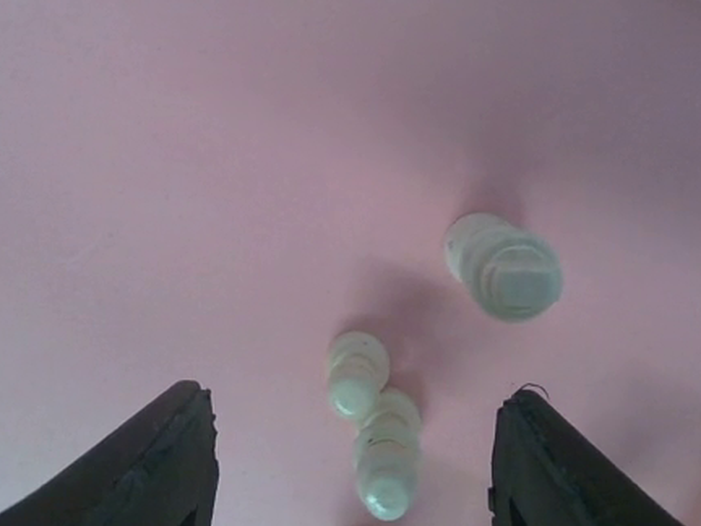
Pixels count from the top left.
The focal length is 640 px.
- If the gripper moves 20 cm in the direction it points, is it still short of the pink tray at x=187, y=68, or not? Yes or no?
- No
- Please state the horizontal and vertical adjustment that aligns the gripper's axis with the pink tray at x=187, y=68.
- Left 0.04 m; up 0.03 m
